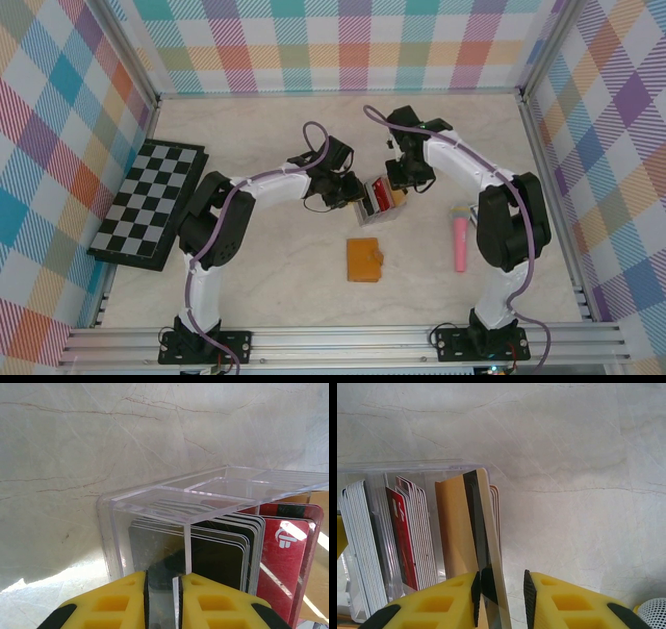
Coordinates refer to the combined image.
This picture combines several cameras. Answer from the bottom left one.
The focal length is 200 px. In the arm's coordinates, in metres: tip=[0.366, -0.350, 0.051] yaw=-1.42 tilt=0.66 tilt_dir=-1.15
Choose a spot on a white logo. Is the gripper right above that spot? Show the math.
White logo: pixel (284, 536)
Spot straight below the gripper: (163, 582)
Gap right in the picture ≈ 0.050 m
Gap up in the picture ≈ 0.020 m
Picture right, in the arm's axes = (cos(yaw), sin(yaw)) = (cos(-1.42), sin(-1.42)) = (0.150, -0.989)
Picture up, in the arm's axes = (-sin(yaw), cos(yaw)) = (0.989, 0.150)
Move = gap right × picture right + gap up × picture up = 0.050 × (0.150, -0.989) + 0.020 × (0.989, 0.150) = (0.027, -0.046) m
New position = tip + move = (0.366, -0.350) + (0.027, -0.046) = (0.393, -0.396) m
Distance to move = √(0.027² + (-0.046)²) = 0.053 m
Lined up (within 0.02 m)? 0.053 ≥ 0.02, so no
